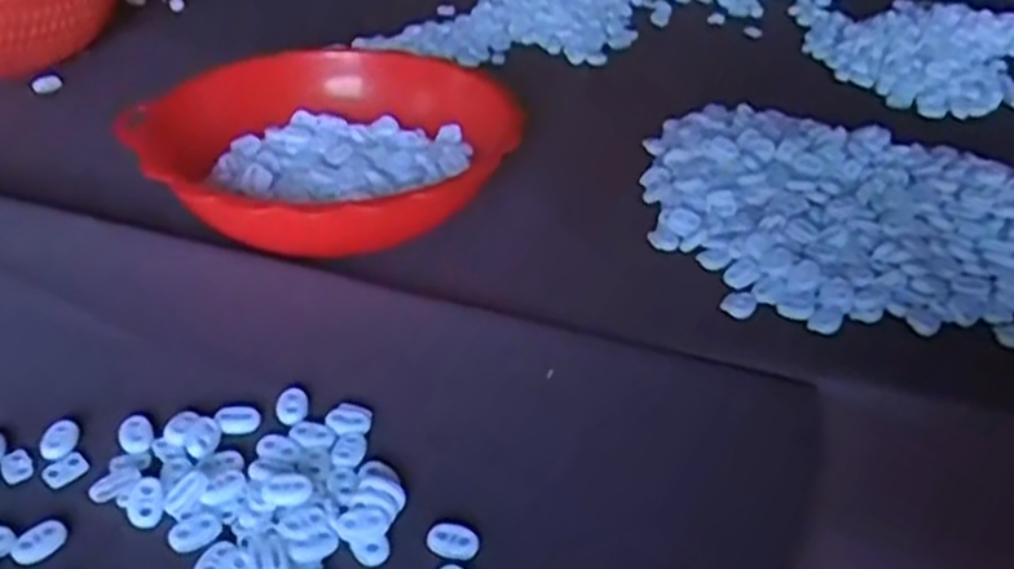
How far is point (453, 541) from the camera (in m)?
0.414
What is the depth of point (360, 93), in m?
0.609
